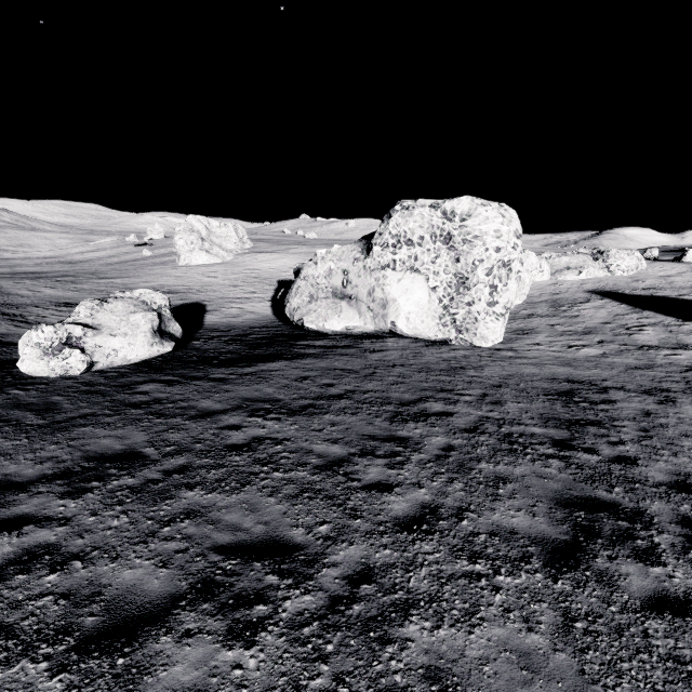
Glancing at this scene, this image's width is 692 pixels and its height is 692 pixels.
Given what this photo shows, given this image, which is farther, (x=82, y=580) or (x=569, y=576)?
(x=569, y=576)

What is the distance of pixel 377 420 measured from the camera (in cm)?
941

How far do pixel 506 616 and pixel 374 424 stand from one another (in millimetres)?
5239

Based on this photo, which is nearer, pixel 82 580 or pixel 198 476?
pixel 82 580

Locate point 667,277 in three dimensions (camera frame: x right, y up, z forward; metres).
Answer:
(29.68, 6.33, 31.92)

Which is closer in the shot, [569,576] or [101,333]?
[569,576]

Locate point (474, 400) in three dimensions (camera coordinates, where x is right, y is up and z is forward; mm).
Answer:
(4082, -1740, 11023)

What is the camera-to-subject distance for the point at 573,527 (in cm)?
573

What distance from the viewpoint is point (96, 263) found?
70.8 meters

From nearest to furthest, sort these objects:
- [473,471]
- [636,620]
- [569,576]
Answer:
[636,620] < [569,576] < [473,471]

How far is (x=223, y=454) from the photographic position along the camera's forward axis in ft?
24.3

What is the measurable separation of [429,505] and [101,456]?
6.57 m

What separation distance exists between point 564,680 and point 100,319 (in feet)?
53.4

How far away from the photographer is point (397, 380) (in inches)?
504

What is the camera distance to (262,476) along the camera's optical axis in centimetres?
670

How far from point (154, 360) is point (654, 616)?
52.5 feet

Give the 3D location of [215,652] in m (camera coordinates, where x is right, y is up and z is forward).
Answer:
(-1.37, -3.22, 3.63)

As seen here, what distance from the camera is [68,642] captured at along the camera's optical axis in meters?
3.64

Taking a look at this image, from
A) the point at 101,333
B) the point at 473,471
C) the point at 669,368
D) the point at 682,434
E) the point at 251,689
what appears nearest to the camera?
the point at 251,689

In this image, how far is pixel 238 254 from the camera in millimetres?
59938

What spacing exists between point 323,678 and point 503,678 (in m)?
1.83

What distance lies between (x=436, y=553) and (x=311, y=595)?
191 cm

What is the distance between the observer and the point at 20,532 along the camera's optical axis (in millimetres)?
5031
